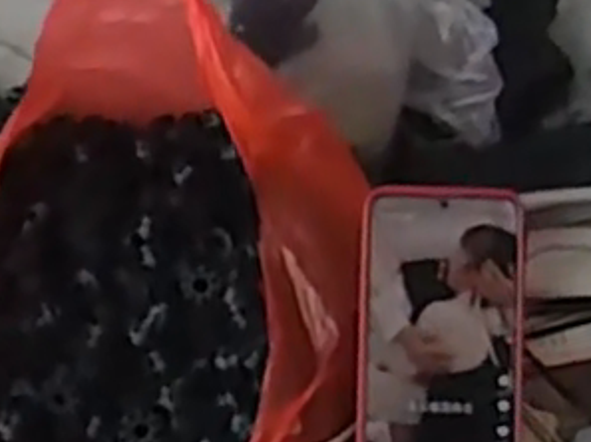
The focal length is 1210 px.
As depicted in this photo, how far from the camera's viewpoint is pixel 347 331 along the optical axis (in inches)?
23.01

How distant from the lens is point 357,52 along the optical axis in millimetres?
785

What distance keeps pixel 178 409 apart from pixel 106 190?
0.415 feet

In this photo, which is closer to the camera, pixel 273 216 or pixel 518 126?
pixel 273 216

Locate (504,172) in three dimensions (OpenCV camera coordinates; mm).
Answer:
(147, -34, 840)

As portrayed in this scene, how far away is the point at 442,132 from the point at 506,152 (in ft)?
0.153

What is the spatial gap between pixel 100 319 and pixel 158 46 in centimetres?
14.8

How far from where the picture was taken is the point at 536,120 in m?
0.835

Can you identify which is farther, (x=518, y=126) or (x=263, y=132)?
(x=518, y=126)

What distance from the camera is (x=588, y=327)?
78.9 centimetres

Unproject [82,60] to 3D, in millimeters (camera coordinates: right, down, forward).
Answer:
(-111, -84, 636)

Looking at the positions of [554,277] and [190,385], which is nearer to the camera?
[190,385]

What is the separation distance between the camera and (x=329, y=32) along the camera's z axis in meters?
0.777

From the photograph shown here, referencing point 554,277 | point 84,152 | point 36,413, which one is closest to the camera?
point 36,413

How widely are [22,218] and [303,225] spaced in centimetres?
14.0

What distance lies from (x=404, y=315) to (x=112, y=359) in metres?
0.140

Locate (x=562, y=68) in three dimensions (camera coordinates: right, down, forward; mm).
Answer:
(180, -103, 806)

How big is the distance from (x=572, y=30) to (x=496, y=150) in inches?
3.97

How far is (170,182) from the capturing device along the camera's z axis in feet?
2.094

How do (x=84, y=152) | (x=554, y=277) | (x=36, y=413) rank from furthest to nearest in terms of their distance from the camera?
(x=554, y=277), (x=84, y=152), (x=36, y=413)

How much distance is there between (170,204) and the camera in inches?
24.45

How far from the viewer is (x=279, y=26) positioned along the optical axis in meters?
0.747

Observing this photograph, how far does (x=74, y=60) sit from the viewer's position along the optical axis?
0.634 meters
